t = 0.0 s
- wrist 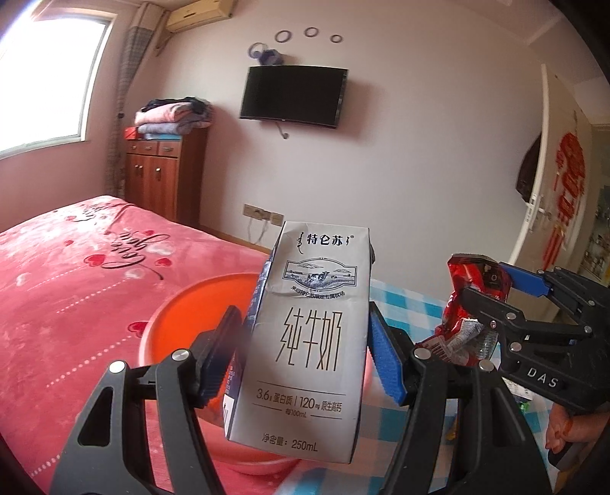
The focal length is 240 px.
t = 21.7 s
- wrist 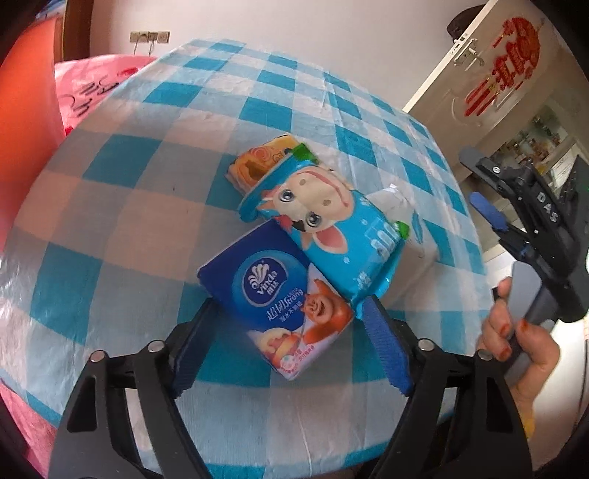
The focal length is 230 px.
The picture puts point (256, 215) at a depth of 0.148 metres.
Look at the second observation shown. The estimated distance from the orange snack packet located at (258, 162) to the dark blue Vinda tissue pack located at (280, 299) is 0.101 metres.
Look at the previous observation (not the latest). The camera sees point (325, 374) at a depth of 0.087 metres.
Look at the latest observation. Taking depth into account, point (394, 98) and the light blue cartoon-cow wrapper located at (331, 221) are 1.411 metres apart.
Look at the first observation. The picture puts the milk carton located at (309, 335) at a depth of 0.099 metres.
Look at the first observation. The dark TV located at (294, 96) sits 1.295 metres from the camera.
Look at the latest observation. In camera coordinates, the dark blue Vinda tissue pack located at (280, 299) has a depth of 0.106 metres.
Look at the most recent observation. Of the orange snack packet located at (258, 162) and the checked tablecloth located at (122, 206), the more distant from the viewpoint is the orange snack packet.
